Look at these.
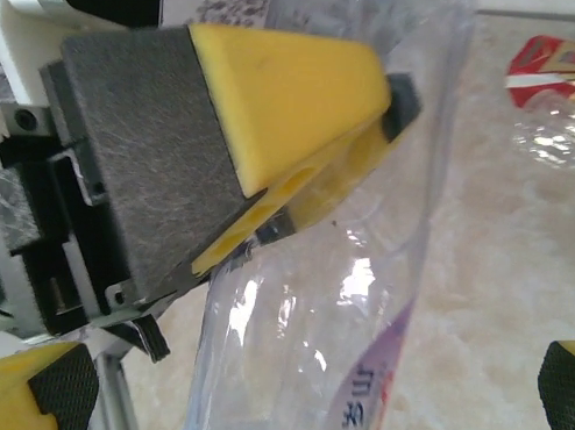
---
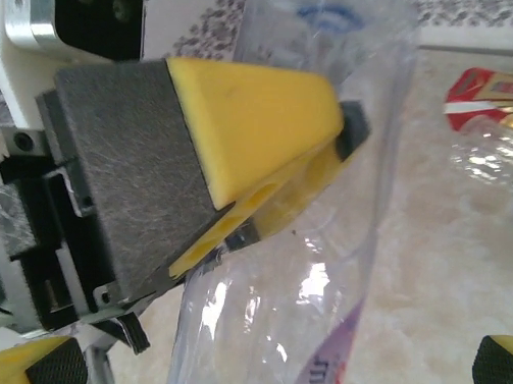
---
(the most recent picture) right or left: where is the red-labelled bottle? right
